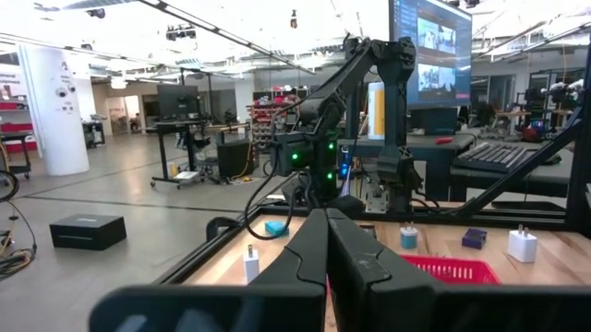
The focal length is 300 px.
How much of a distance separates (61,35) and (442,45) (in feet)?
18.155

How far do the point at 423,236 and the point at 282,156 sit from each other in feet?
1.179

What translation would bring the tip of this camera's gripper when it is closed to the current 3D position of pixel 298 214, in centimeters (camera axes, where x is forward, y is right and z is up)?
(68.3, -0.9, -10.2)

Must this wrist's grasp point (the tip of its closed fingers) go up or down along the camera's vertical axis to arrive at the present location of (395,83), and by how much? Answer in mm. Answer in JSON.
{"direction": "up", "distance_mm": 209}

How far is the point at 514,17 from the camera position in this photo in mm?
4359

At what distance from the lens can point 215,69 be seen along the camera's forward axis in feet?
16.690

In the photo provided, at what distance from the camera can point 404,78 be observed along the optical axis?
2.171 feet

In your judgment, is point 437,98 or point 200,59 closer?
point 437,98

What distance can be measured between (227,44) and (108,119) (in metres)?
2.610

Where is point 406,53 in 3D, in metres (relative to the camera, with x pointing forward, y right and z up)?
(0.634, 0.231, 0.245)

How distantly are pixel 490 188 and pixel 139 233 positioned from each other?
2823 mm

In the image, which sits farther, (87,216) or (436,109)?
(87,216)

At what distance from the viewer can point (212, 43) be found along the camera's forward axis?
4.972 m

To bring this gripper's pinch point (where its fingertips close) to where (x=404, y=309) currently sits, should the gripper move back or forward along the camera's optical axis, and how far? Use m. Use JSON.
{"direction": "back", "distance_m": 0.065}

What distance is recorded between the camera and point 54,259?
2321 millimetres

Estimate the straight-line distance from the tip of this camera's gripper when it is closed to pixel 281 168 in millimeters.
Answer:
430

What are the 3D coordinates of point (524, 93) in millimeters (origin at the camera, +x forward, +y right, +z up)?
(4578, 3496, 1164)

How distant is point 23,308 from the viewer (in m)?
1.749

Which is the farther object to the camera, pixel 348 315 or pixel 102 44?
pixel 102 44

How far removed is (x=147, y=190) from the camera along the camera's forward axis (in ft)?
13.310

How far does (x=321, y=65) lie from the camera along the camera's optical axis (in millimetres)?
5085

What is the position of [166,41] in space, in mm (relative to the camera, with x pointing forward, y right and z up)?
(4912, -2176, 2116)

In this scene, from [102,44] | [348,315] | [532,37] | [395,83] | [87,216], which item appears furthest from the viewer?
[102,44]

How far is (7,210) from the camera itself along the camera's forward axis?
332.3 cm

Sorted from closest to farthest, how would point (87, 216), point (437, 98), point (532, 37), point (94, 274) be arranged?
point (437, 98), point (94, 274), point (87, 216), point (532, 37)

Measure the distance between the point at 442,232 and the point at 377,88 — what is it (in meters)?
0.622

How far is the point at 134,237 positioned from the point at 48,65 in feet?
11.336
